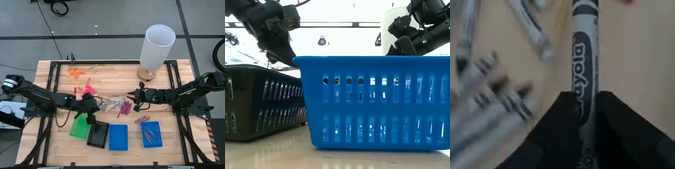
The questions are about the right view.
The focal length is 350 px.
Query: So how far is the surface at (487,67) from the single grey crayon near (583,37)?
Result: 4.7 in
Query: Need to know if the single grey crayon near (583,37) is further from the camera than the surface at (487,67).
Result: no
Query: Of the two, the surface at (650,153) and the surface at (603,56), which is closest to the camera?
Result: the surface at (650,153)
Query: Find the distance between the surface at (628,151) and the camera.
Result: 2.8 in
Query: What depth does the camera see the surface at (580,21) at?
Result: 4.2 in
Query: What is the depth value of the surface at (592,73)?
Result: 4.2 in
